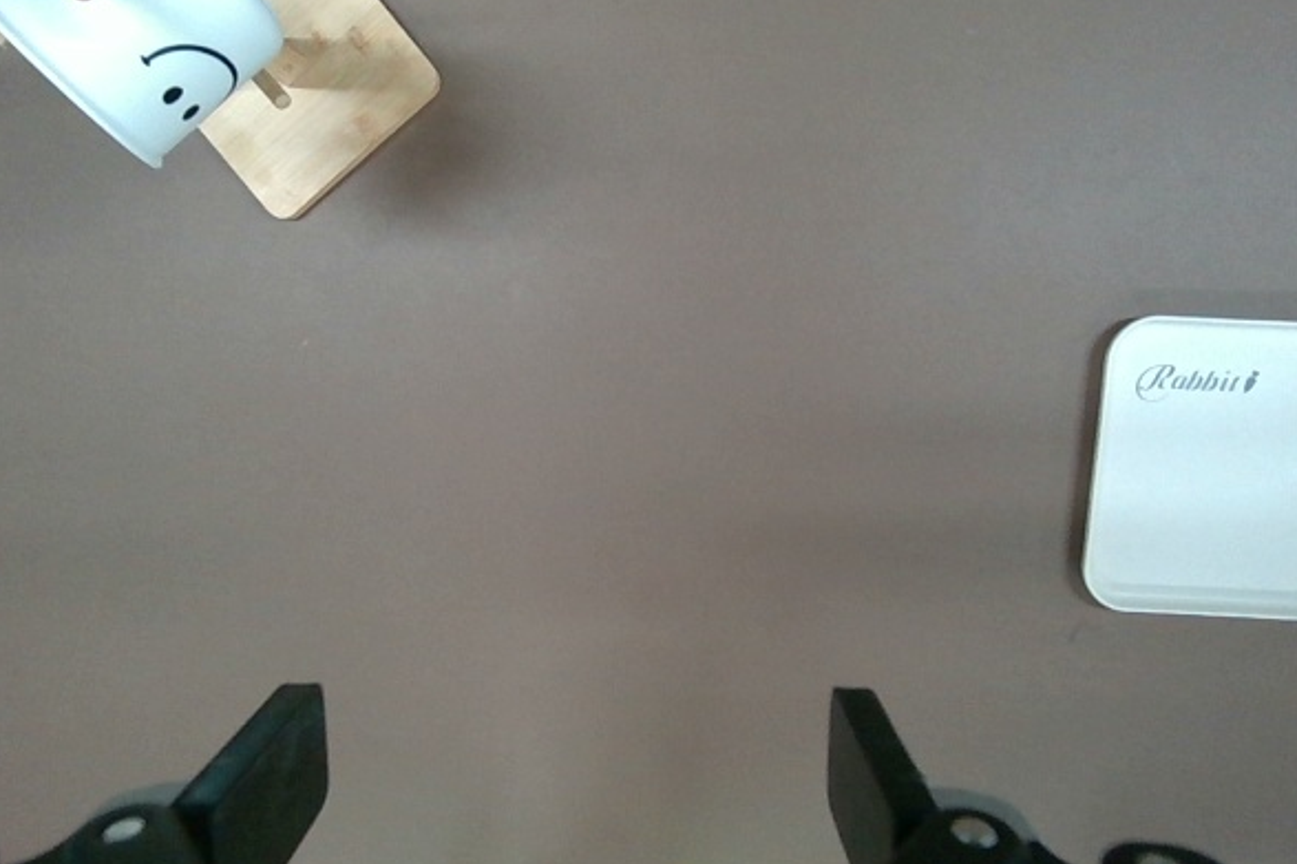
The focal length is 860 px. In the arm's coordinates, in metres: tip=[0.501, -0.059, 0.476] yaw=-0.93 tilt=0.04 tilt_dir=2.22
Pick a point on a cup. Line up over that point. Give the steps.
Cup: at (175, 29)
Where the gripper would land: (643, 435)
Error right in the picture ≈ -0.181 m
Error up in the picture ≈ 0.206 m
Picture right, in the arm's axes = (cos(yaw), sin(yaw)) = (cos(-0.93), sin(-0.93)) = (0.598, -0.802)
Picture up, in the arm's axes = (-sin(yaw), cos(yaw)) = (0.802, 0.598)
Move = error right × picture right + error up × picture up = -0.181 × (0.598, -0.802) + 0.206 × (0.802, 0.598) = (0.057, 0.268) m
New position = tip + move = (0.501, -0.059) + (0.057, 0.268) = (0.558, 0.209) m
Distance to move = √(0.057² + 0.268²) = 0.274 m
Lined up already (within 0.02 m)? 0.274 ≥ 0.02, so no
